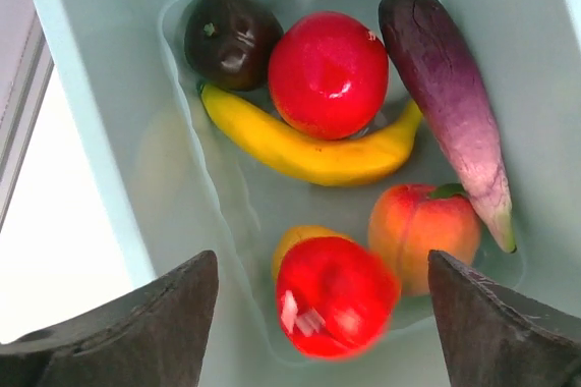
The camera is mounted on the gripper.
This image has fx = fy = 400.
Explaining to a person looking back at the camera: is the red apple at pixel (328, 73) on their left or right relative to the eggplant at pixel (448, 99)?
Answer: Right.
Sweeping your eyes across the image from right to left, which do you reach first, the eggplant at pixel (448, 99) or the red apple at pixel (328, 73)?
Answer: The eggplant.
